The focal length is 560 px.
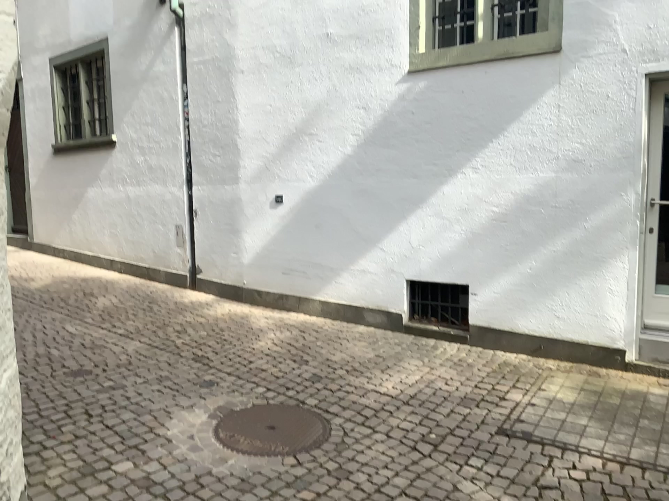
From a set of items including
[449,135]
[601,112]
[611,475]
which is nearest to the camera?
[611,475]

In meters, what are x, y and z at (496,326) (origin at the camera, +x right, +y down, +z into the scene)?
(1.40, 0.63, 4.66)

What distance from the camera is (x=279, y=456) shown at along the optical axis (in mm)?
3252

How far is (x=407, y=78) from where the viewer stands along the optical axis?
4941 mm

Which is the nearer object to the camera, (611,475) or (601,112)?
(611,475)

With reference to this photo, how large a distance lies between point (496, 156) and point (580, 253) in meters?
1.01

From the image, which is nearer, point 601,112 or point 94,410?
point 94,410

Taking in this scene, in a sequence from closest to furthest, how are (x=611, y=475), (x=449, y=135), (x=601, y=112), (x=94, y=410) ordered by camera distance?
(x=611, y=475) → (x=94, y=410) → (x=601, y=112) → (x=449, y=135)

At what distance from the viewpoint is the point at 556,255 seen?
171 inches

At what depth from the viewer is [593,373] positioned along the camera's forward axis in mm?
4188

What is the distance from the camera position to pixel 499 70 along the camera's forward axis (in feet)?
14.7

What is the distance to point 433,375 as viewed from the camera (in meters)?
4.39

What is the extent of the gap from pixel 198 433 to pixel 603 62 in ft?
12.4

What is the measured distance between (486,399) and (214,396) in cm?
196

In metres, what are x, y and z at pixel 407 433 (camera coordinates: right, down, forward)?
(0.50, 1.16, 3.54)

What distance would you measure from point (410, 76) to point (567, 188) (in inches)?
65.8

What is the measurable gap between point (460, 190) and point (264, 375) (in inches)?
89.0

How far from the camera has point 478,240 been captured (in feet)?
15.4

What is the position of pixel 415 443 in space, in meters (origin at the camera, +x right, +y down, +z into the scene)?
(0.53, 1.18, 3.40)

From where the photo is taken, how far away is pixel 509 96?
4445 millimetres

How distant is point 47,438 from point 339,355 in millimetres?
2424

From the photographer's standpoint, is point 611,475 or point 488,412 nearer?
point 611,475

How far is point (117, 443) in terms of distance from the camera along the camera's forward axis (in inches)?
129
